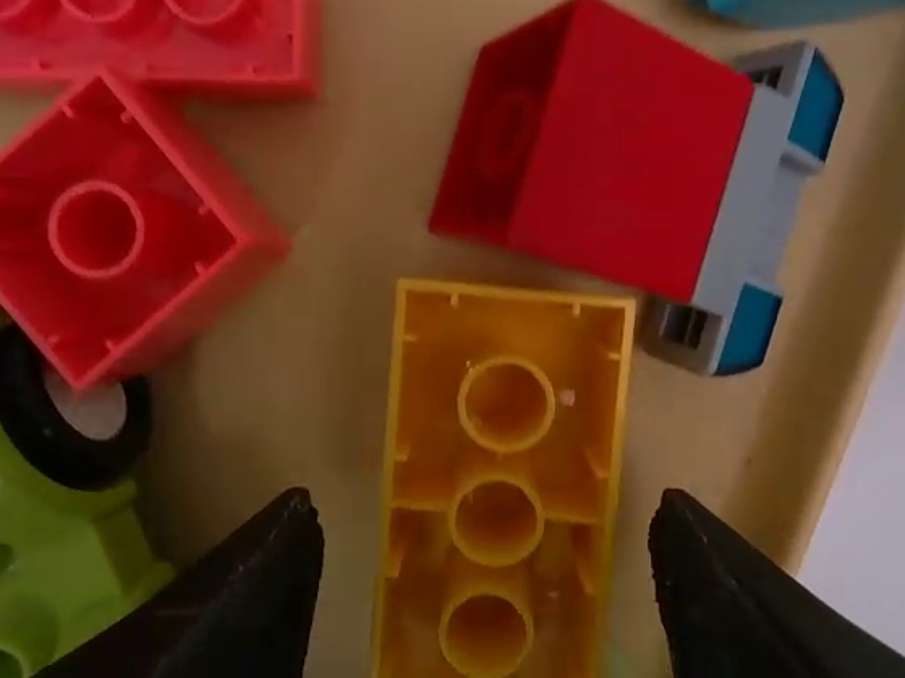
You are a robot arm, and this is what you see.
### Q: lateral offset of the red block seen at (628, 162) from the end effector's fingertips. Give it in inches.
Right by 0.7 in

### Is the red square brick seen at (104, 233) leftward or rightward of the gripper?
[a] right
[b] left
[b]

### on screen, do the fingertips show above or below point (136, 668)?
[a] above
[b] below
[a]

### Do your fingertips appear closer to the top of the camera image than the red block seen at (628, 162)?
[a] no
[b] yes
[a]

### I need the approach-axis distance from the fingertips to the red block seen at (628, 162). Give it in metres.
0.010 m

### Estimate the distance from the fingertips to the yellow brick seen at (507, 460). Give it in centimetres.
1.3 cm

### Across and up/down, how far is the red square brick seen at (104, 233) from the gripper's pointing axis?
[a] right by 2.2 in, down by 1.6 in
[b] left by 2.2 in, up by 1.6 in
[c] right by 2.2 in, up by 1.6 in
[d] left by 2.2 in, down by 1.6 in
[b]

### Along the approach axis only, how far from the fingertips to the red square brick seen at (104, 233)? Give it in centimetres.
1.6 cm

